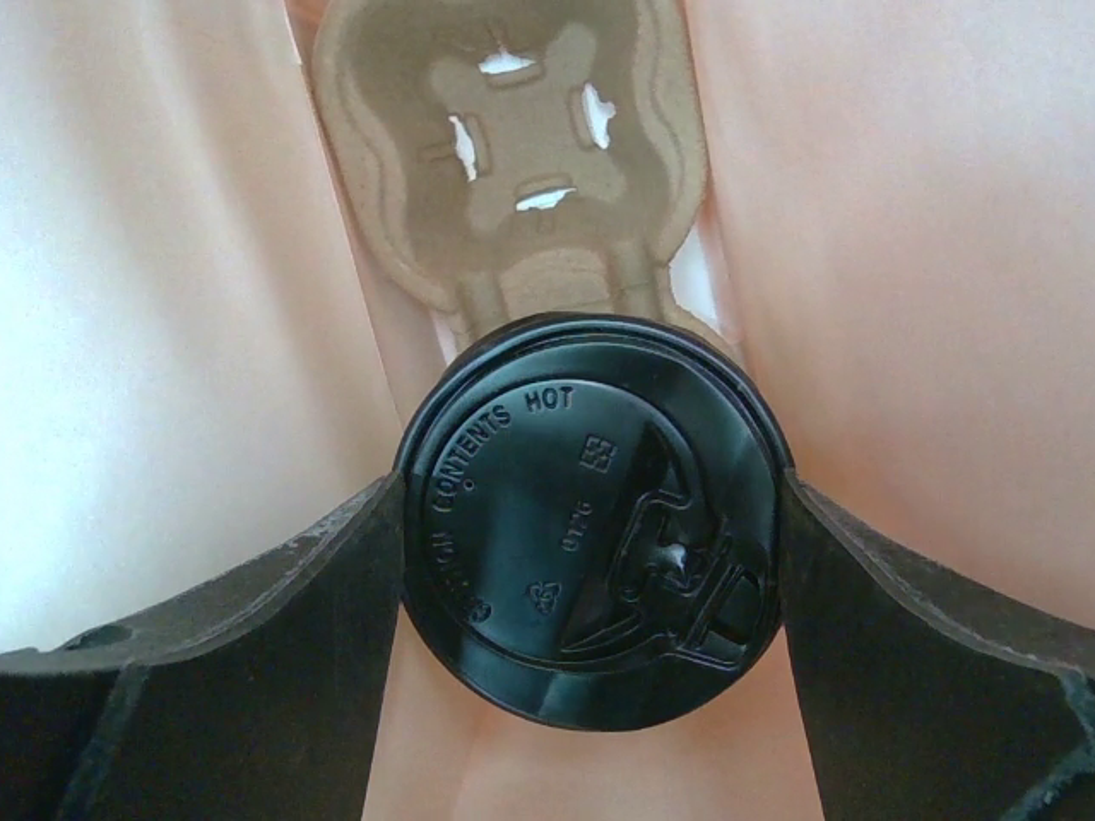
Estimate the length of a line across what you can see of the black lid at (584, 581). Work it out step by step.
Actual size ≈ 8.4 cm
Endpoints: (573, 728), (604, 317)
Apparent size = √((604 - 573)² + (728 - 317)²) = 412 px
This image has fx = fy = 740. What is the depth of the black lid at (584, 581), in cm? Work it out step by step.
Depth = focal length · actual size / apparent size = 740 · 8.4 / 412 = 15.1 cm
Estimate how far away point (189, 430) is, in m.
0.225
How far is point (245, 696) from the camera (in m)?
0.076
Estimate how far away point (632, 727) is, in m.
0.153
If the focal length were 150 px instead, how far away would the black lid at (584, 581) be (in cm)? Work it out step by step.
Depth = focal length · actual size / apparent size = 150 · 8.4 / 412 = 3.1 cm
